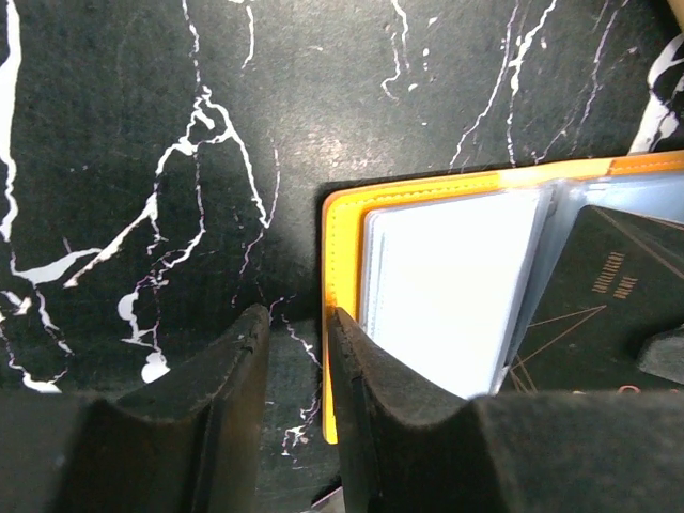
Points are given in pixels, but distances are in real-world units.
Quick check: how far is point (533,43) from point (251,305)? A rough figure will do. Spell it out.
Eleven centimetres.

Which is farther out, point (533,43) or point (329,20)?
Point (533,43).

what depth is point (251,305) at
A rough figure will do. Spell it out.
Fourteen centimetres.

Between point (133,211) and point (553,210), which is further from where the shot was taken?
Point (553,210).

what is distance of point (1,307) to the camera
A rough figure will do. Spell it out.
Twelve centimetres.

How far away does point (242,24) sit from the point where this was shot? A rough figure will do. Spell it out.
Eleven centimetres.

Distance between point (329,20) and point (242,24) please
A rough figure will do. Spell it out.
Two centimetres.

